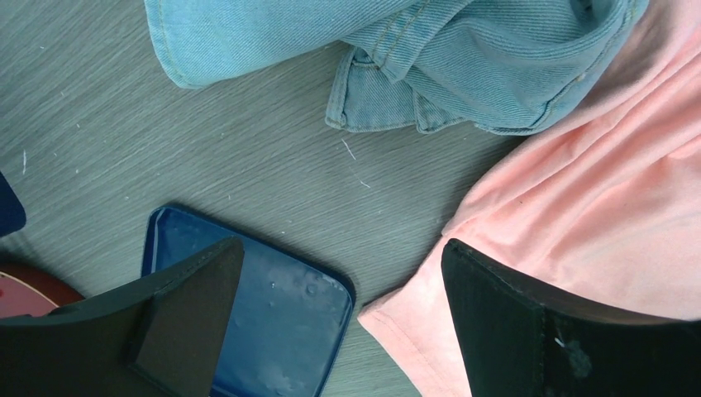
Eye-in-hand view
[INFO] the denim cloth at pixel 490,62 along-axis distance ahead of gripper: 5.6 cm
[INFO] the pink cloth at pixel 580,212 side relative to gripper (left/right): right
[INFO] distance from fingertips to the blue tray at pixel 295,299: 16.3 cm
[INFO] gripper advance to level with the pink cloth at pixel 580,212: 4.8 cm
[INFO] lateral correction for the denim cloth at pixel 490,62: right: 6.3 cm
